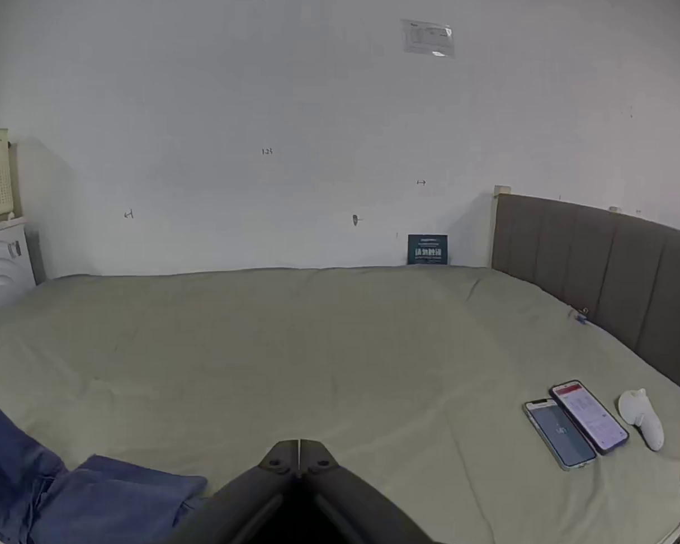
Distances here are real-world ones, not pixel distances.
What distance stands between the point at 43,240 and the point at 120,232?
1.720 feet

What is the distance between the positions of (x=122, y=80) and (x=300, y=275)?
3.810ft

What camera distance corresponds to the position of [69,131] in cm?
101.8

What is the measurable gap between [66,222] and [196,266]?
73.9 cm

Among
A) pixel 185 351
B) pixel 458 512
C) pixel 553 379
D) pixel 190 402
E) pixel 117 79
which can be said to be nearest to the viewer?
pixel 458 512

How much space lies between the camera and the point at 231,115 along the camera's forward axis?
43.60 inches

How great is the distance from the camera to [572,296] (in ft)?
2.385

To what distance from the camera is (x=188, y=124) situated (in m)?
1.097

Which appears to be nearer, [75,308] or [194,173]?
[75,308]

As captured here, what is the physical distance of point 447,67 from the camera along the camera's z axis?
111.8 cm

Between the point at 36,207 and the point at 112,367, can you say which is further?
the point at 36,207

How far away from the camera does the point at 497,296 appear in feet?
2.807

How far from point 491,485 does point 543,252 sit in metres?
0.805

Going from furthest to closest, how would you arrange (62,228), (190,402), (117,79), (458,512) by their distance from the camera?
(62,228) > (117,79) > (190,402) > (458,512)

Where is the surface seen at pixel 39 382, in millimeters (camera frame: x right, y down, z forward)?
(-584, 202, 402)

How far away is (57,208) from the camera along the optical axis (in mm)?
1106

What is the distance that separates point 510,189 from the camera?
1.211 metres

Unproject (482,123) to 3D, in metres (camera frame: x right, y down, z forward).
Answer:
(0.611, -0.632, 1.190)

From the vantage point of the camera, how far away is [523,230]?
39.61 inches

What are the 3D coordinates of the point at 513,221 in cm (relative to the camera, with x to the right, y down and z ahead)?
(64.6, -19.9, 107.5)

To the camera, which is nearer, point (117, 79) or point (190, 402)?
point (190, 402)

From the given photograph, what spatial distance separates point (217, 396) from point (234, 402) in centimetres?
3.4

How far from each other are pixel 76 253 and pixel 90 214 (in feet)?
0.723
